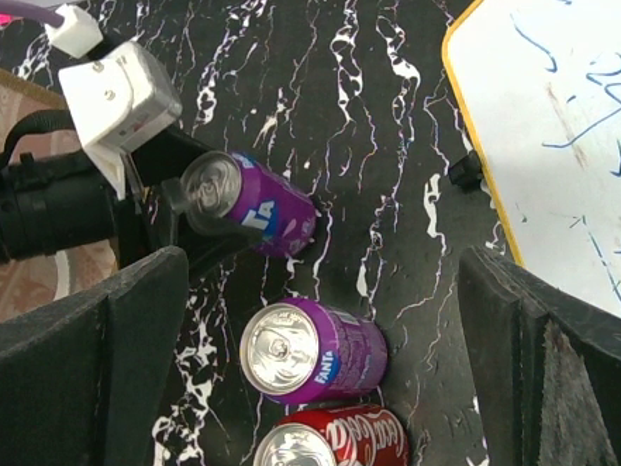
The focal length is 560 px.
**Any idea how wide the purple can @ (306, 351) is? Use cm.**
About 6.0 centimetres.

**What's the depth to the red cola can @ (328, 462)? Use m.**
0.302 metres from the camera.

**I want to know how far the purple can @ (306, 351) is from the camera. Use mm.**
Estimated at 329 millimetres.

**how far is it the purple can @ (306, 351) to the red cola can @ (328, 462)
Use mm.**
~62 millimetres

